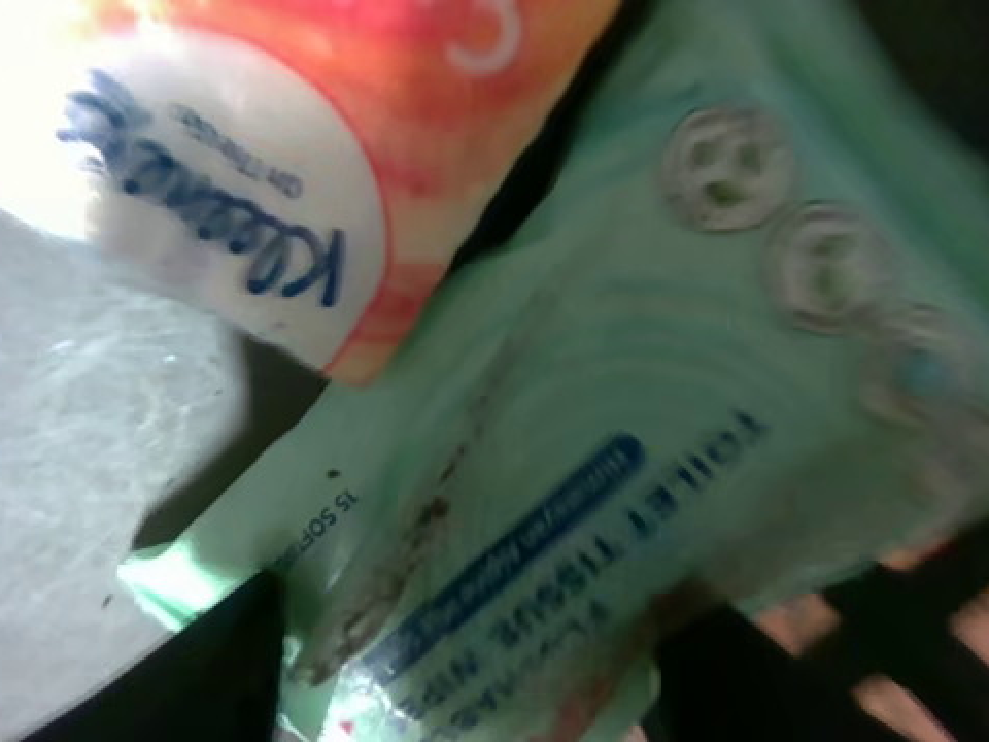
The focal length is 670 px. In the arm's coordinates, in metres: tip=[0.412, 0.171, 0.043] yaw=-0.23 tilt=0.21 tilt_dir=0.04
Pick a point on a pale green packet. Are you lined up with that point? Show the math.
Pale green packet: pixel (763, 369)
Spot straight below the gripper: (462, 609)
Offset right in the picture ≈ 0.031 m
Offset up in the picture ≈ 0.039 m
Picture right, in the arm's axes = (cos(yaw), sin(yaw)) = (cos(-0.23), sin(-0.23)) = (0.974, -0.228)
Picture up, in the arm's axes = (-sin(yaw), cos(yaw)) = (0.228, 0.974)
Move = offset right · picture right + offset up · picture up = 0.031 · (0.974, -0.228) + 0.039 · (0.228, 0.974) = (0.039, 0.031) m
Target = tip + move = (0.412, 0.171) + (0.039, 0.031) = (0.451, 0.202) m
Distance to move = √(0.039² + 0.031²) = 0.050 m
Lined up (within 0.02 m)? 0.050 ≥ 0.02, so no
